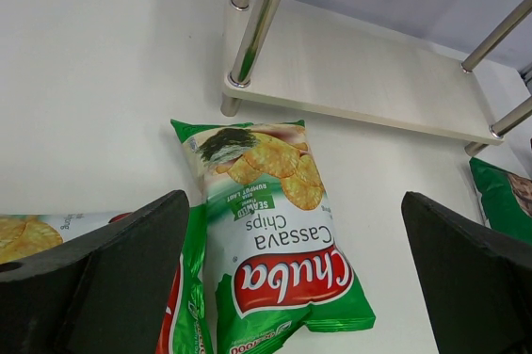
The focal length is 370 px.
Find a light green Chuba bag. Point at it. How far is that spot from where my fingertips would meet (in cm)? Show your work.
Where the fingertips would meet: at (297, 201), depth ≈ 14.9 cm
Light green Chuba bag: at (272, 226), depth ≈ 36.2 cm
Ahead = object depth - fingertip depth = 36.2 - 14.9 = 21.3 cm
Right of the fingertips ≈ -2.8 cm
Down from the fingertips ≈ 5.2 cm
Total distance = sqrt(ahead^2 + right^2 + down^2) = sqrt(21.3^2 + (-2.8)^2 + 5.2^2) = 22.1 cm
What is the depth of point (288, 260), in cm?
35.3
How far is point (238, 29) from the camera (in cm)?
53.1
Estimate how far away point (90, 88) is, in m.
0.46
